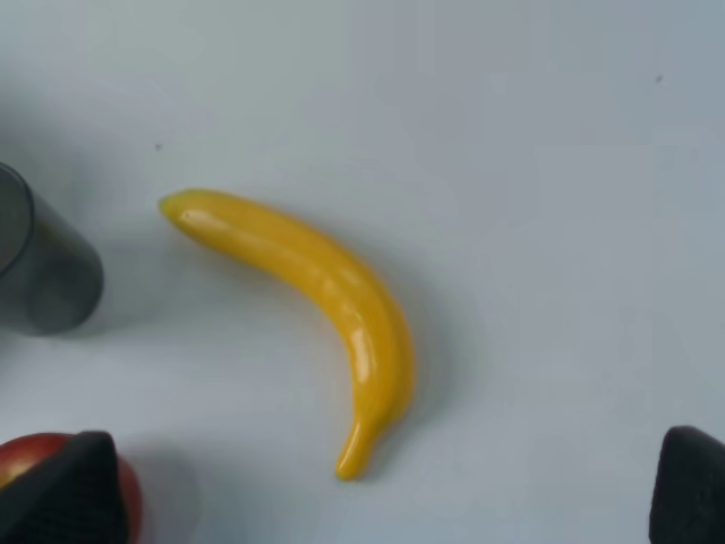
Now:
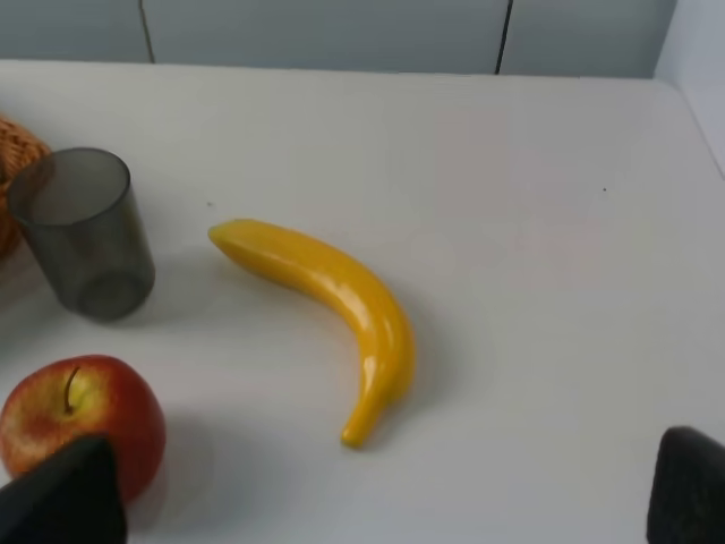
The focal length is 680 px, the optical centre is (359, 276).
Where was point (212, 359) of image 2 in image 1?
[185, 372]
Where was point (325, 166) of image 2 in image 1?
[291, 72]
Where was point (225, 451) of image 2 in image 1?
[214, 487]
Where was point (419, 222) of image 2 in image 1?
[413, 153]
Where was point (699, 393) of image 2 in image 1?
out of view
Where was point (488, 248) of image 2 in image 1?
[500, 185]
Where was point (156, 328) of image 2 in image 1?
[116, 334]
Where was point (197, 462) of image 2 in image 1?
[185, 503]
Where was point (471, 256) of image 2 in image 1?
[479, 199]
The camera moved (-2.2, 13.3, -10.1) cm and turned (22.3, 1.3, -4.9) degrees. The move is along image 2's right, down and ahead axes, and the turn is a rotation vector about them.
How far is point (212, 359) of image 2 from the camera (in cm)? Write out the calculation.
Match in image 1: (185, 372)
Lens distortion: small
Corrected for the turn = (185, 372) rotated by (-22.3, -1.3, 4.9) degrees = (121, 656)
Parallax in y = 656 - 359 = 297 px
Pixels from centre = 656 - 276 = 380 px
Depth = (focal length * move down - pixels from centre * move ahead) / parallax = (680 * 13.3 - 380 * (-10.1)) / 297 = (9044 - (-3838)) / 297 = 12882 / 297 = 43.4 cm
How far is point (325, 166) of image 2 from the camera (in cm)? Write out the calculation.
Match in image 1: (291, 72)
Lens distortion: small
Corrected for the turn = (291, 72) rotated by (-22.3, -1.3, 4.9) degrees = (284, 337)
Parallax in y = 337 - 166 = 171 px
Pixels from centre = 337 - 276 = 61 px
Depth = (focal length * move down - pixels from centre * move ahead) / parallax = (680 * 13.3 - 61 * (-10.1)) / 171 = (9044 - (-616.1)) / 171 = 9660.1 / 171 = 56.5 cm
